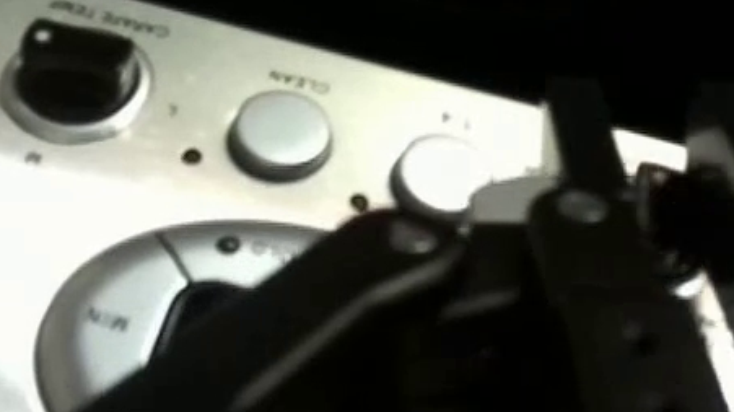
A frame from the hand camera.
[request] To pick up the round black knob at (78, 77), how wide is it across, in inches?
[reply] Edge to edge, the round black knob at (78, 77) spans 0.8 in.
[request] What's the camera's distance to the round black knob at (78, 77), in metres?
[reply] From the lens, the round black knob at (78, 77) is about 0.165 m away.
